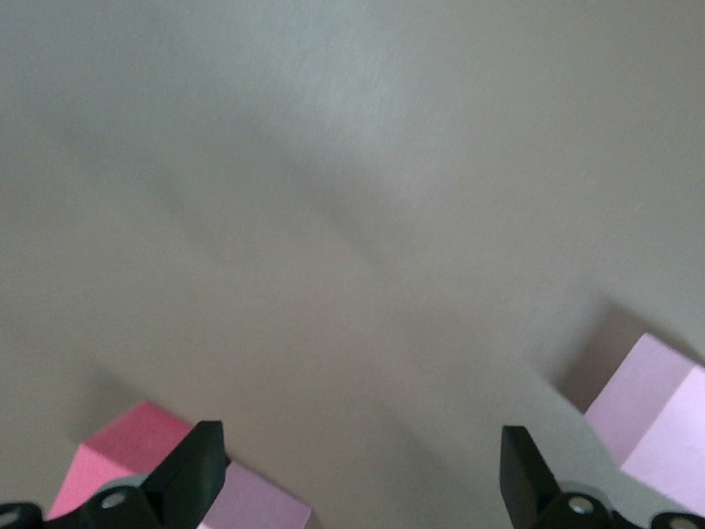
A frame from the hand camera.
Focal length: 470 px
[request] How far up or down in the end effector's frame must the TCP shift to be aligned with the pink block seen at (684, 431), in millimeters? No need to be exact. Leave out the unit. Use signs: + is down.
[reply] 20
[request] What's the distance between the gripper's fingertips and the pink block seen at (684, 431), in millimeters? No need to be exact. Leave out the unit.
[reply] 164
